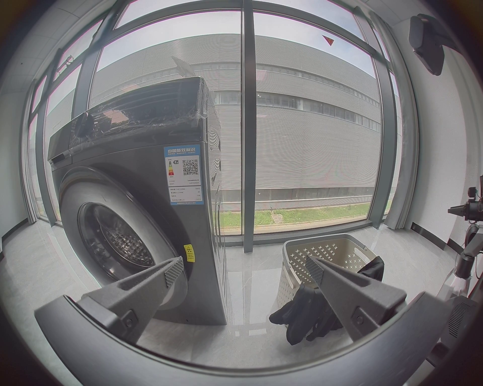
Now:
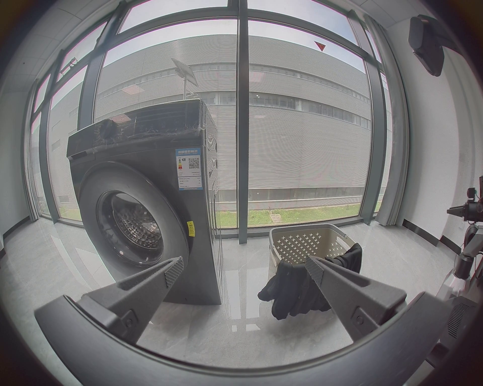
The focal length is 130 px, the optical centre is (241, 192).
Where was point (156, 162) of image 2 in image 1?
[139, 166]
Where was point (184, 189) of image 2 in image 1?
[177, 204]
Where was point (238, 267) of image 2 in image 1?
[243, 280]
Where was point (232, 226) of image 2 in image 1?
[236, 230]
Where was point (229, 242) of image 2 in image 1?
[233, 250]
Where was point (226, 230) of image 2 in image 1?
[231, 237]
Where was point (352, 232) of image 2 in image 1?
[361, 237]
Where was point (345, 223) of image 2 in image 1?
[354, 227]
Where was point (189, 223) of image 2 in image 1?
[186, 247]
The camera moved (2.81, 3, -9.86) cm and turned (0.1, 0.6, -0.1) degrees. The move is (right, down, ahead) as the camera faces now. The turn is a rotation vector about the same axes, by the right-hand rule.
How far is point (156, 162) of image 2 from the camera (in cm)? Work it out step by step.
Same point in image 1: (139, 166)
Lens distortion: too large to triangulate
Estimated depth ≈ 30.1 cm
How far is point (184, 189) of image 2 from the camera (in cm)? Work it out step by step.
Same point in image 1: (177, 204)
Lens distortion: small
With the camera's turn undone = (177, 204) rotated by (-0.1, -0.6, 0.1) degrees = (175, 204)
Disparity in y = 204 − 189 = 15 px
Pixels from centre = 204 − 192 = 12 px
Depth = (focal length × move down − pixels from centre × move ahead) ÷ disparity = (130 × 3 − 12 × (-9.86)) ÷ 15 = (390 − (-118.32)) ÷ 15 = 508.32 ÷ 15 = 33.9 cm
